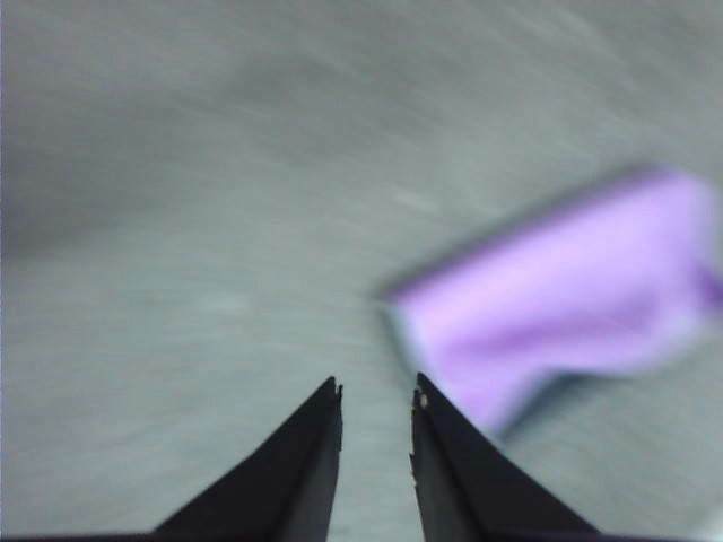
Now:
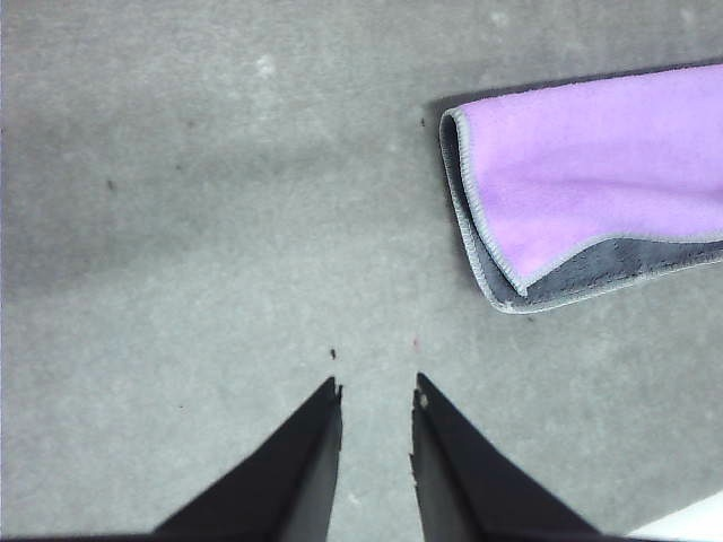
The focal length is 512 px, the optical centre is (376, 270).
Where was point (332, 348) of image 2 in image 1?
hidden
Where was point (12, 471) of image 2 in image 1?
out of view
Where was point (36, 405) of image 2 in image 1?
out of view
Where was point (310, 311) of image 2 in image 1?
hidden
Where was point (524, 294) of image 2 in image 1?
hidden
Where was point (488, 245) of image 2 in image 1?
hidden
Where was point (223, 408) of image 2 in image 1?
out of view
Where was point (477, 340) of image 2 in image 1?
hidden
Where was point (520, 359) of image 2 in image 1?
hidden
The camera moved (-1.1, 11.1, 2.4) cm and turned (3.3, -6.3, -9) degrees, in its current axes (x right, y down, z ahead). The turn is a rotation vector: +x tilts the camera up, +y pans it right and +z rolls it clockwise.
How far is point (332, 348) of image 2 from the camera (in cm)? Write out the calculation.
In image 1: hidden, so can't triangulate
Depth by eye ~ 25.4 cm
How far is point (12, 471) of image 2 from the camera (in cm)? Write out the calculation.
In image 1: out of view, so can't triangulate
Depth by eye ~ 21.5 cm
